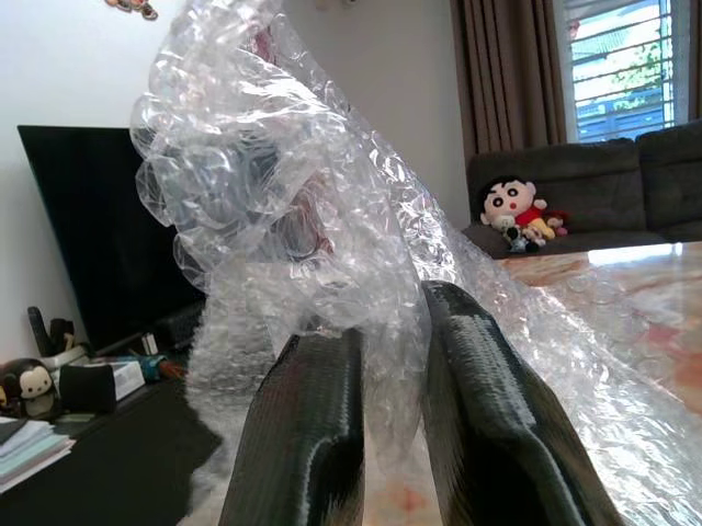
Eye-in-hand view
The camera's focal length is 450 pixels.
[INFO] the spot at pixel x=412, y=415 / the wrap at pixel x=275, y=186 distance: 5.5 centimeters
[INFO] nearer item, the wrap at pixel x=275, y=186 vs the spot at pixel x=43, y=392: The wrap at pixel x=275, y=186
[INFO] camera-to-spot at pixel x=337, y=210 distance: 9.3 centimeters
